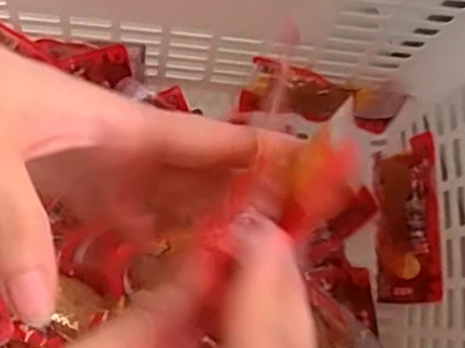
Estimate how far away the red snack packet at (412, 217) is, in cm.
44.4
